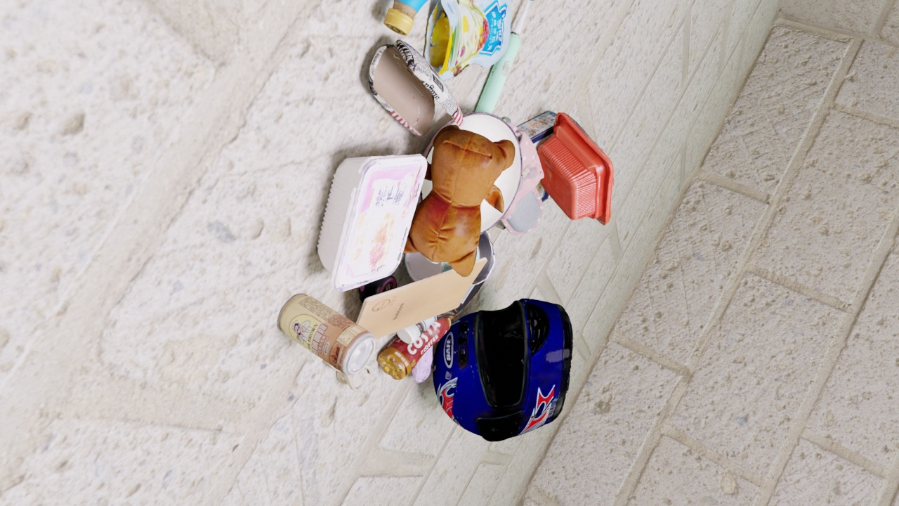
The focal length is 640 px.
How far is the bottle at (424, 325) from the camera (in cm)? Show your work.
Endpoints: (397, 337), (486, 278)
Actual size ≈ 18.2 cm
Apparent size = sqrt((486 - 397)^2 + (337 - 278)^2) = 107 px
Distance = focal length * actual size / apparent size = 640 * 18.2 / 107 = 108.9 cm
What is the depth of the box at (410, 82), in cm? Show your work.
Endpoints: (389, 44), (458, 125)
Actual size ≈ 13.0 cm
Apparent size = sqrt((458 - 389)^2 + (125 - 44)^2) = 106 px
Distance = focal length * actual size / apparent size = 640 * 13.0 / 106 = 78.5 cm
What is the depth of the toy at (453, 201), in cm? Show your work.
Endpoints: (476, 132), (442, 263)
Actual size ≈ 18.4 cm
Apparent size = sqrt((476 - 442)^2 + (263 - 132)^2) = 135 px
Distance = focal length * actual size / apparent size = 640 * 18.4 / 135 = 87.2 cm
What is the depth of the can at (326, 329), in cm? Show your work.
Endpoints: (282, 307), (368, 361)
Actual size ≈ 12.6 cm
Apparent size = sqrt((368 - 282)^2 + (361 - 307)^2) = 102 px
Distance = focal length * actual size / apparent size = 640 * 12.6 / 102 = 79.1 cm
